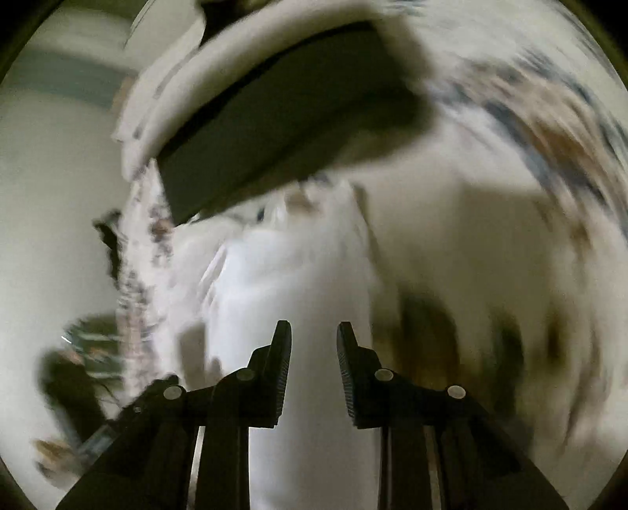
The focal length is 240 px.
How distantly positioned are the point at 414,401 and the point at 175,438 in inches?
2.69

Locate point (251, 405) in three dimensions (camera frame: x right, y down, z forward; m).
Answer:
(-0.017, 0.040, 0.059)

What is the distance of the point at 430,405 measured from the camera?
2.27 inches

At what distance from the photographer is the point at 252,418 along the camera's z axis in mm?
55

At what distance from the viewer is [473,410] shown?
0.051 meters

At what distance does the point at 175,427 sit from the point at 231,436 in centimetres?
1.8

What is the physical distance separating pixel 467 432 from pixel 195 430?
77 mm

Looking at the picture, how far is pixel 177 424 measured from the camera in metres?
0.049

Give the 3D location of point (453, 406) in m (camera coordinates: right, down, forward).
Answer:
(0.043, 0.042, 0.054)

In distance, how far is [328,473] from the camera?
0.093 metres

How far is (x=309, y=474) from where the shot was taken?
0.099m

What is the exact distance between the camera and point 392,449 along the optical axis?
4.3cm

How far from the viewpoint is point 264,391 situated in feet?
0.213

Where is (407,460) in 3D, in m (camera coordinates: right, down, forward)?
(0.022, 0.045, 0.039)

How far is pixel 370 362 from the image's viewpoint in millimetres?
78
